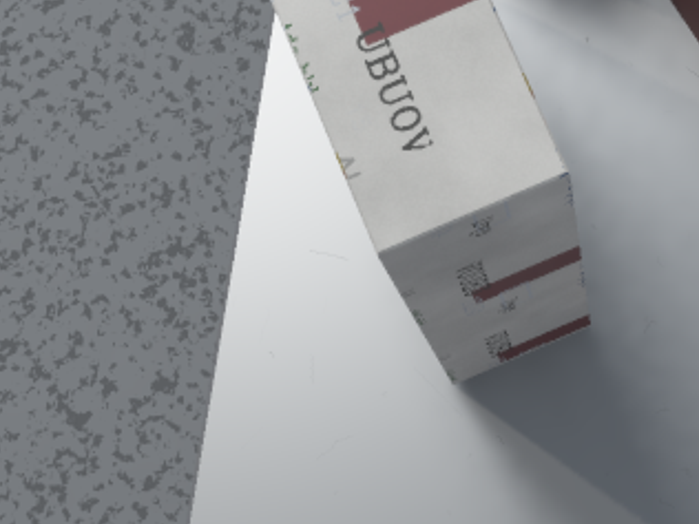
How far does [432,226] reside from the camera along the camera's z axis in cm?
53.3

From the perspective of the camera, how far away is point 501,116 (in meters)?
0.537

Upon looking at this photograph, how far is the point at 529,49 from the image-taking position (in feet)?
2.529

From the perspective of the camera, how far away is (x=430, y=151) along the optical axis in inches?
21.18

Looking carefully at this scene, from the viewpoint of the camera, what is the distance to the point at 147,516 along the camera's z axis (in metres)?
1.383

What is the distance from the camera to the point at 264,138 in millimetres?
779

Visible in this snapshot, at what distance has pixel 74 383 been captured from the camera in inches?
55.57

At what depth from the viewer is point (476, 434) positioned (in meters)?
0.740
